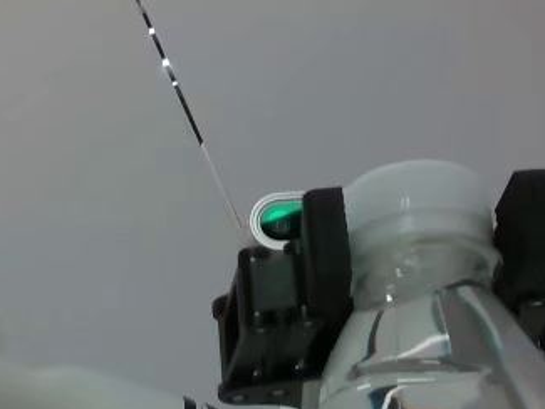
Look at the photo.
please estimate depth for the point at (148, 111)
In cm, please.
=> 84.6 centimeters
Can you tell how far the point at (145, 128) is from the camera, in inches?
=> 33.3 inches
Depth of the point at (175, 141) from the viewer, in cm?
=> 84.7 centimeters
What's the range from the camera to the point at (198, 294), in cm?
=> 84.3 centimeters
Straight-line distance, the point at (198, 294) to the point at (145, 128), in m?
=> 0.145 meters
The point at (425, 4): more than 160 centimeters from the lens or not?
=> nope
